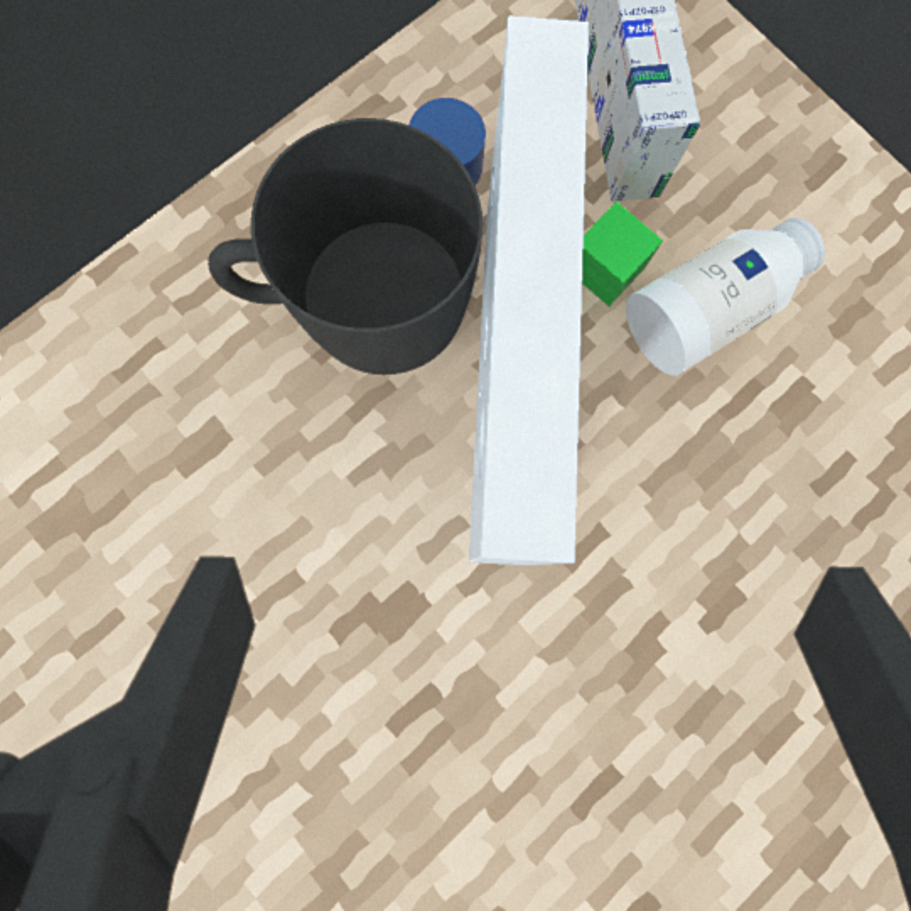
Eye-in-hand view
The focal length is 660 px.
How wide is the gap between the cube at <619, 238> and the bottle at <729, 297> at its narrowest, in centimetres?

0.6

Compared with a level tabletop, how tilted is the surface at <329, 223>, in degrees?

83

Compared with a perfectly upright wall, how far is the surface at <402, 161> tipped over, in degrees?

2

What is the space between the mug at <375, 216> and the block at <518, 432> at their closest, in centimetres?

0.4

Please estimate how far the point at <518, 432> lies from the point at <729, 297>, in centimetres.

16.2

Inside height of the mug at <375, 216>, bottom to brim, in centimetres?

7.5

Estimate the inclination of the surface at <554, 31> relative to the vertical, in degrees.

90

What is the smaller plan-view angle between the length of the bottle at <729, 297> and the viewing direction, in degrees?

55

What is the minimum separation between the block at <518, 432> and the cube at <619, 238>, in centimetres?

1.6

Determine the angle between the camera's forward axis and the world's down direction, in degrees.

10

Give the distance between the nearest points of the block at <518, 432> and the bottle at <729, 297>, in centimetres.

4.4

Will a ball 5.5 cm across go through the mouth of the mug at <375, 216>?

yes

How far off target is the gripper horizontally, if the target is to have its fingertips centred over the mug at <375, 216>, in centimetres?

15.4

